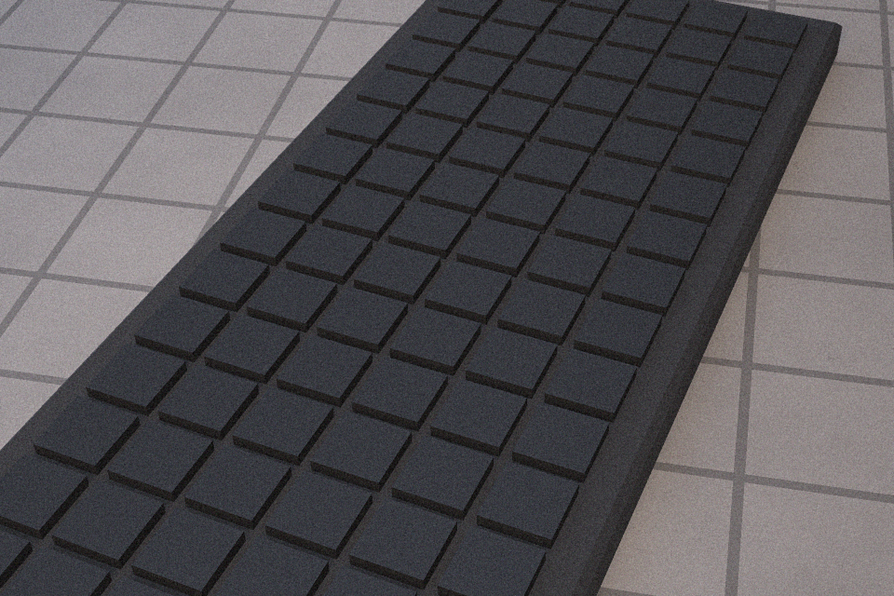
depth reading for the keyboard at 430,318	31.8 centimetres
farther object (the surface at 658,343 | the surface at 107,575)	The surface at 658,343
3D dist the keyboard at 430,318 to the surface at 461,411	3.1 centimetres
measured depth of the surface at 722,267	33.4 centimetres
